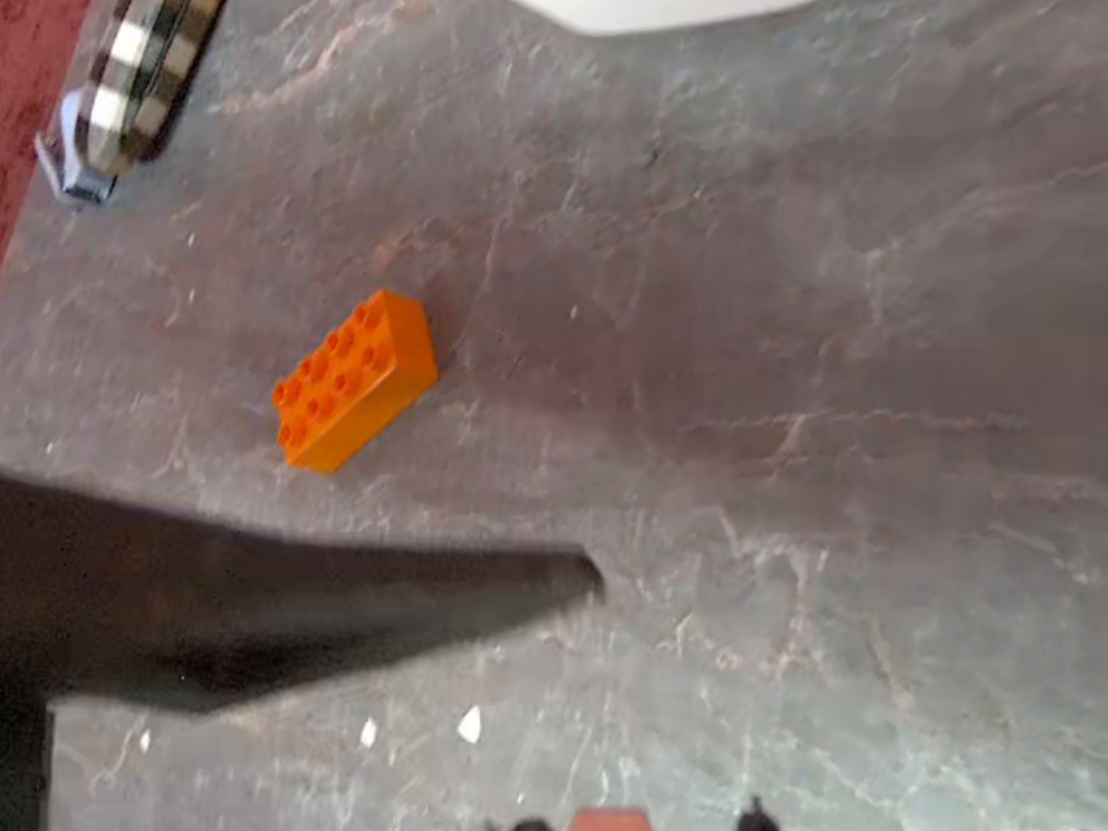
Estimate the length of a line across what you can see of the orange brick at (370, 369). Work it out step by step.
Real size ≈ 7.0 cm
Endpoints: (283, 452), (425, 318)
Apparent size = sqrt((425 - 283)^2 + (452 - 318)^2) = 195 px
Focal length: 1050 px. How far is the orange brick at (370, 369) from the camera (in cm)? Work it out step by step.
Depth = focal length * real size / apparent size = 1050 * 7.0 / 195 = 37.7 cm
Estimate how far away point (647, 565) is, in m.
0.289
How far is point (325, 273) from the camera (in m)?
0.426
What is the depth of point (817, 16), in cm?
29.7
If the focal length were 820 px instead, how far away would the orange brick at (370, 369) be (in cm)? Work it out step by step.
Depth = focal length * real size / apparent size = 820 * 7.0 / 195 = 29.4 cm
